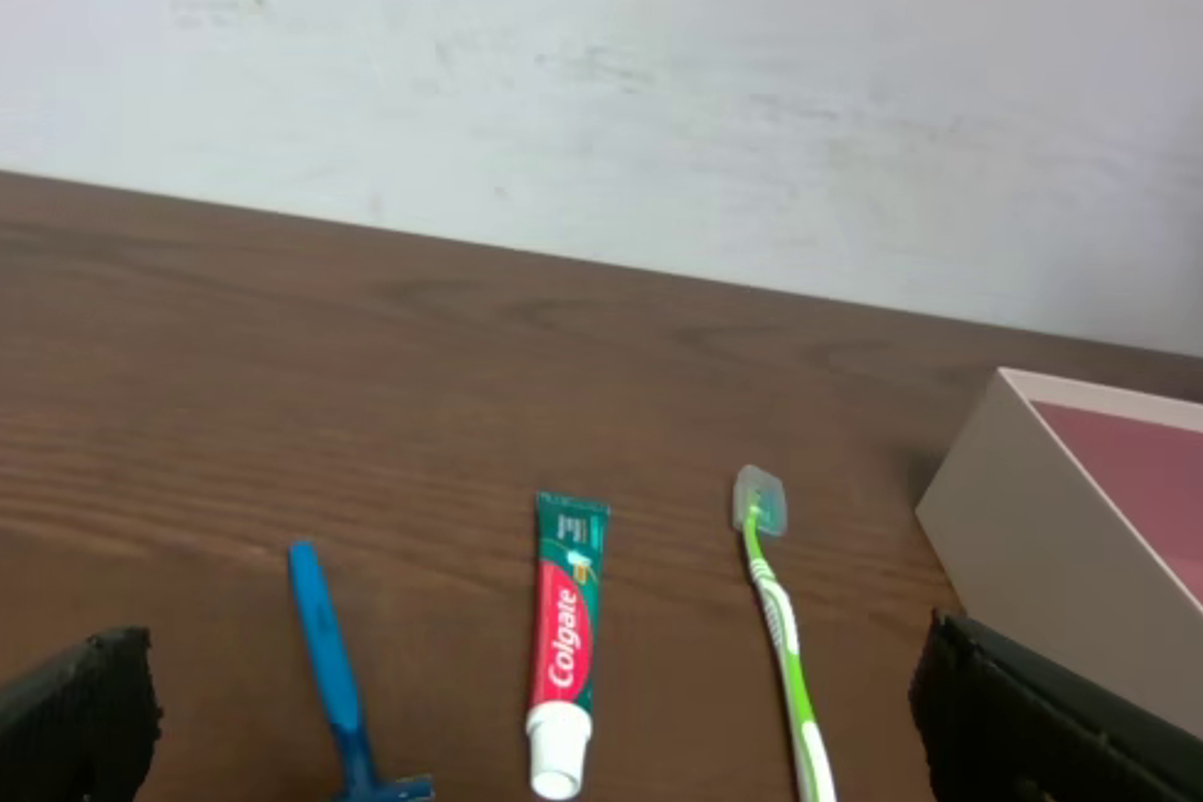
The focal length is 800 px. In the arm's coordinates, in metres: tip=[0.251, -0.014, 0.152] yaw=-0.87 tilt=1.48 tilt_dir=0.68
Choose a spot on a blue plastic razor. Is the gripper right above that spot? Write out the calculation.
Blue plastic razor: at (335, 682)
Spot straight below the gripper: below the picture
Offset right in the picture: about -0.030 m
Offset up in the picture: about 0.109 m
Picture right, in the arm's axes = (cos(yaw), sin(yaw)) = (cos(-0.87), sin(-0.87)) = (0.645, -0.764)
Picture up, in the arm's axes = (-sin(yaw), cos(yaw)) = (0.764, 0.645)
Move = offset right * picture right + offset up * picture up = -0.030 * (0.645, -0.764) + 0.109 * (0.764, 0.645) = (0.064, 0.093) m
Target = tip + move = (0.251, -0.014) + (0.064, 0.093) = (0.315, 0.079) m
Distance to move = sqrt(0.064^2 + 0.093^2) = 0.113 m
Lined up (within 0.02 m)? 0.113 >= 0.02, so no
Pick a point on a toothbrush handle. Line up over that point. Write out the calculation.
Toothbrush handle: at (778, 623)
Spot straight below the gripper: below the picture
Offset right in the picture: about 0.139 m
Offset up in the picture: about 0.162 m
Picture right, in the arm's axes = (cos(yaw), sin(yaw)) = (cos(-0.87), sin(-0.87)) = (0.645, -0.764)
Picture up, in the arm's axes = (-sin(yaw), cos(yaw)) = (0.764, 0.645)
Move = offset right * picture right + offset up * picture up = 0.139 * (0.645, -0.764) + 0.162 * (0.764, 0.645) = (0.213, -0.002) m
Target = tip + move = (0.251, -0.014) + (0.213, -0.002) = (0.464, -0.016) m
Distance to move = sqrt(0.213^2 + (-0.002)^2) = 0.213 m
Lined up before moving (within 0.02 m)? 0.213 >= 0.02, so no
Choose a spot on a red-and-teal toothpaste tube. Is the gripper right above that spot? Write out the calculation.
Red-and-teal toothpaste tube: at (571, 517)
Spot straight below the gripper: below the picture
Offset right in the picture: about 0.054 m
Offset up in the picture: about 0.205 m
Picture right, in the arm's axes = (cos(yaw), sin(yaw)) = (cos(-0.87), sin(-0.87)) = (0.645, -0.764)
Picture up, in the arm's axes = (-sin(yaw), cos(yaw)) = (0.764, 0.645)
Move = offset right * picture right + offset up * picture up = 0.054 * (0.645, -0.764) + 0.205 * (0.764, 0.645) = (0.191, 0.091) m
Target = tip + move = (0.251, -0.014) + (0.191, 0.091) = (0.442, 0.077) m
Distance to move = sqrt(0.191^2 + 0.091^2) = 0.212 m
Lined up (within 0.02 m)? 0.212 >= 0.02, so no
